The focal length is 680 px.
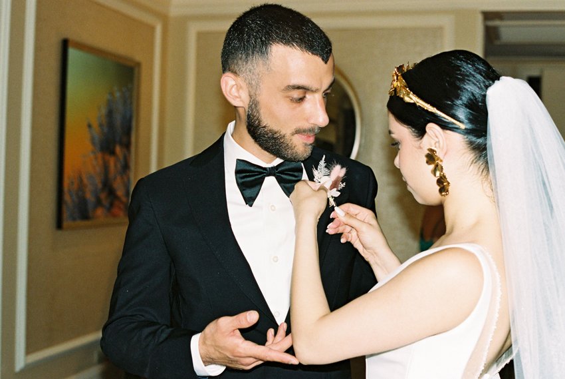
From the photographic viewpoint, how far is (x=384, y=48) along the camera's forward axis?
5.73 metres

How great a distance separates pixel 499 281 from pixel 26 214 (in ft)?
10.2

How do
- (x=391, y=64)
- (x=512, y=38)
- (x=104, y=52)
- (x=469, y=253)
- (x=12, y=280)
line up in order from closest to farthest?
(x=469, y=253) < (x=12, y=280) < (x=104, y=52) < (x=391, y=64) < (x=512, y=38)

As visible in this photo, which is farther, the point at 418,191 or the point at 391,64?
the point at 391,64

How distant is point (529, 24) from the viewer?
6.37 meters

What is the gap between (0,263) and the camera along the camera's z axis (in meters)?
3.87

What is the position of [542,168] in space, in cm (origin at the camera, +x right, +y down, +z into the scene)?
(71, -6, 186)

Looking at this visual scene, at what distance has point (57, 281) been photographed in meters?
4.41

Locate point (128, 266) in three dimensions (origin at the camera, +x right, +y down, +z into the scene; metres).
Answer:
(-0.47, 0.24, 2.10)

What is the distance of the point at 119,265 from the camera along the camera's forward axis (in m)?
2.15

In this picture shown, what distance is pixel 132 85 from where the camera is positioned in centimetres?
532

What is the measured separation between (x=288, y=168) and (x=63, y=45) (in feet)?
8.62

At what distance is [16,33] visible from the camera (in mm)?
3965

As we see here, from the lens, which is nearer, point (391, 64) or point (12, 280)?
point (12, 280)

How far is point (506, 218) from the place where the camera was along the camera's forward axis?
68.7 inches

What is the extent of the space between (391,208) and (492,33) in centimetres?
311

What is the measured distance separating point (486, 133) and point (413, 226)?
3.97m

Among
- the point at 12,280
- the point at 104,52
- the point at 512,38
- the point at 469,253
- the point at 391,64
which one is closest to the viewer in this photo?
the point at 469,253

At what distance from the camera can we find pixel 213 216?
218 cm

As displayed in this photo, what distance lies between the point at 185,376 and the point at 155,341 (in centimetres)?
13

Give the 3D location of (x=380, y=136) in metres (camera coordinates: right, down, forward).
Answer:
(0.83, -0.44, 5.75)

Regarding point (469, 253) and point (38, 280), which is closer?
point (469, 253)

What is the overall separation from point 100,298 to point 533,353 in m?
3.71
